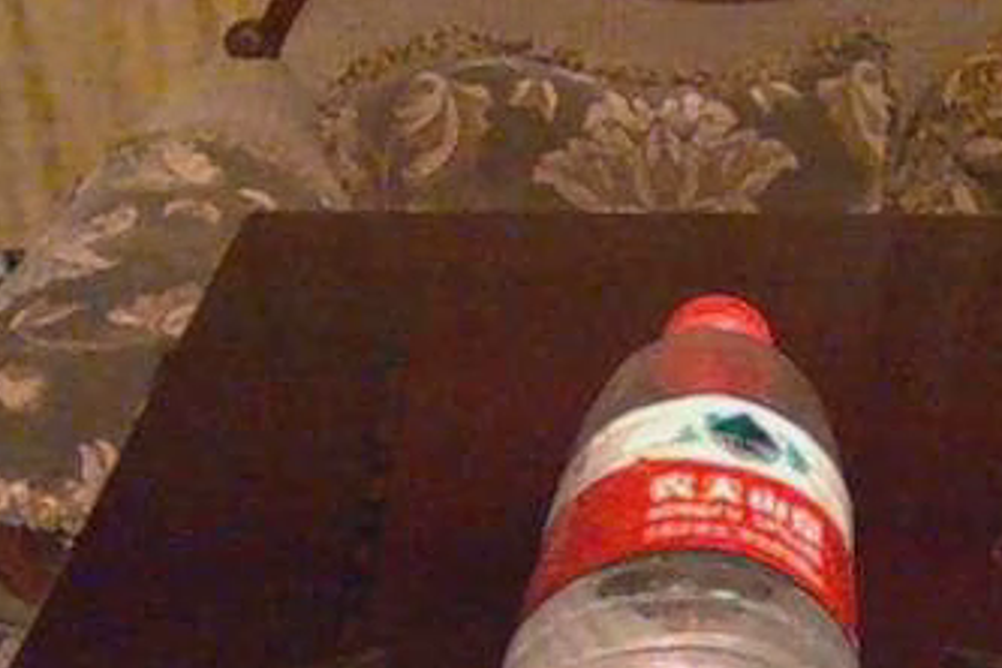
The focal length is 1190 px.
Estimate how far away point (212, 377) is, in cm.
39.3
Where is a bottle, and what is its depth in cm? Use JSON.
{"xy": [684, 639], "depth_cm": 19.4}
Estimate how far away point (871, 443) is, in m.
0.353
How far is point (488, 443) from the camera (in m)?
0.362
